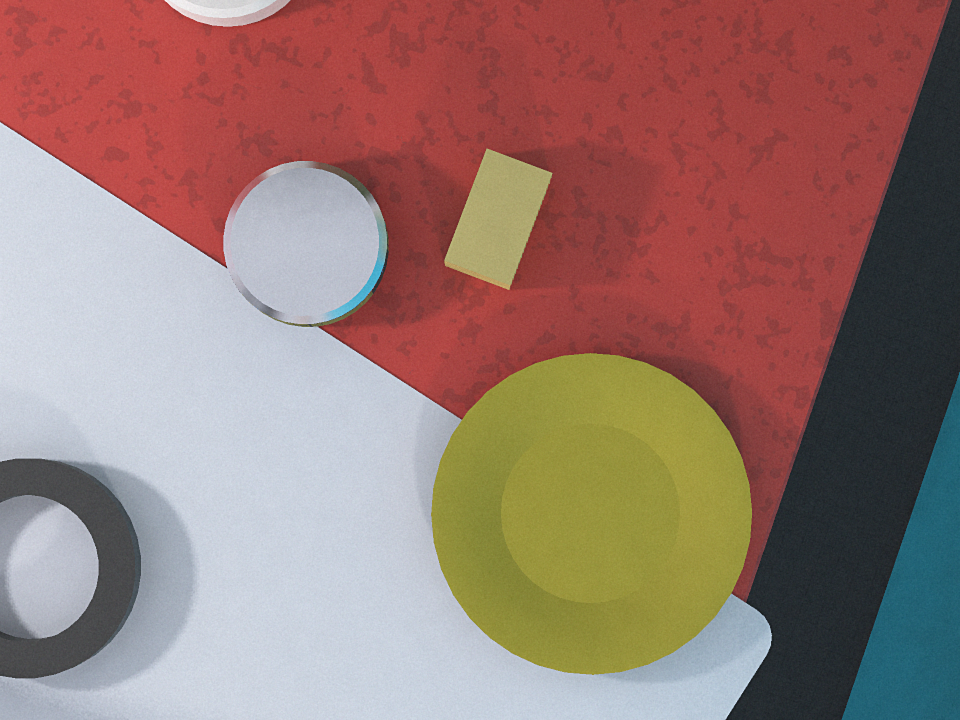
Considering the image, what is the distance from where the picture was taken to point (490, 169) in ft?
4.57

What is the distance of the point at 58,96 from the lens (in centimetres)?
143.2

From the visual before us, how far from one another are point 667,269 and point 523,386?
0.10m

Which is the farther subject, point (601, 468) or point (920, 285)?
point (920, 285)

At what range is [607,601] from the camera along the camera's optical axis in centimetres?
141.5

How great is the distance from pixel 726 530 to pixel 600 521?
0.07 metres

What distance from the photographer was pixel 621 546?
1.42 meters

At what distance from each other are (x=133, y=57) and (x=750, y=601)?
1.00 m

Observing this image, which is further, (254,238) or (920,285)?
(920,285)

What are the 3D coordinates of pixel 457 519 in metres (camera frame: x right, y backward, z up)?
(-0.012, -1.407, -0.083)

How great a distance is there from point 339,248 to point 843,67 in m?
0.29

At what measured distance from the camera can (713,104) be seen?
1.43 m

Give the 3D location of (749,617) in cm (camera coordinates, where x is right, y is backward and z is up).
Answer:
(14.2, -141.9, -13.6)

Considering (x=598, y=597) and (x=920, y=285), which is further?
(x=920, y=285)

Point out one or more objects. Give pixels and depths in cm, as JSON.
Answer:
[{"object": "block", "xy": [497, 219], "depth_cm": 139.3}]

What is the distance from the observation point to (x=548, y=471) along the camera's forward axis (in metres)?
1.42

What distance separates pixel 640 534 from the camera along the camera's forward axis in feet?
4.65

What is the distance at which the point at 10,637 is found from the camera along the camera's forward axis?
140.8 centimetres
